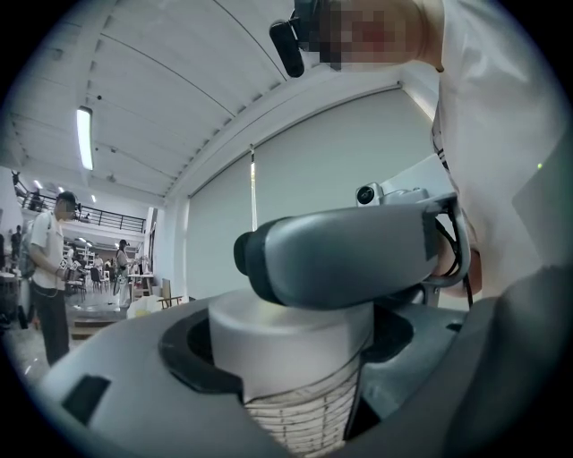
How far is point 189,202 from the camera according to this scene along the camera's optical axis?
2.19 meters

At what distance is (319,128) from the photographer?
3.691 feet

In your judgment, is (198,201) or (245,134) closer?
(245,134)

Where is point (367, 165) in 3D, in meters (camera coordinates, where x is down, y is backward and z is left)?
(-0.469, -0.882, -0.610)

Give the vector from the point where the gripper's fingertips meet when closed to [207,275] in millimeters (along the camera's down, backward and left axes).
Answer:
(590, -1477, 1067)

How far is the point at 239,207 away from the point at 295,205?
2.270 feet

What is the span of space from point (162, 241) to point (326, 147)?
10.973ft

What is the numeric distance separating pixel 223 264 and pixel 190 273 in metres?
0.93

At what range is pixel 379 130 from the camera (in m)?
0.85

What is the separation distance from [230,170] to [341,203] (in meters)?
1.49

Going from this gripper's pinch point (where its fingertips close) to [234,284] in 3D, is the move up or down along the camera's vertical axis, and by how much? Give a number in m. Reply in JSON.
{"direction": "down", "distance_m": 0.570}

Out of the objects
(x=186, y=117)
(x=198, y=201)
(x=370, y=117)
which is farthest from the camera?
(x=198, y=201)

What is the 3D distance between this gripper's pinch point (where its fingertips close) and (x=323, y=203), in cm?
98.5

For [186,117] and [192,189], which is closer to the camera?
[186,117]

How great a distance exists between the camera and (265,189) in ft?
4.34

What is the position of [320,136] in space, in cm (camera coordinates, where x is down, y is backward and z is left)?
(-85.9, -110.6, -31.9)

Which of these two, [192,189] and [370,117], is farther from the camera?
[192,189]

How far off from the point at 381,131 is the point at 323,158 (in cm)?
56.4

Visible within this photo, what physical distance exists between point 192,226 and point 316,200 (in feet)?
6.63

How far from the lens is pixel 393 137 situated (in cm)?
79.0

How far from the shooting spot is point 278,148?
4.351ft

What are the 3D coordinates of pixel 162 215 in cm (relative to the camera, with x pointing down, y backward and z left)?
(-28.8, -243.1, 284.1)

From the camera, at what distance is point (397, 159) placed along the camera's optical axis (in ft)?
2.54

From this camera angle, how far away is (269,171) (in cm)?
133.3

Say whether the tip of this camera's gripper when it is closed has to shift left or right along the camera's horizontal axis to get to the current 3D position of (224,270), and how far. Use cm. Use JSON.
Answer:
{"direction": "left", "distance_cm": 73.4}

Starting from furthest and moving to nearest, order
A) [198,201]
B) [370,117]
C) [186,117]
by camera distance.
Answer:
1. [198,201]
2. [186,117]
3. [370,117]

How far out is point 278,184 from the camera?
1.25 meters
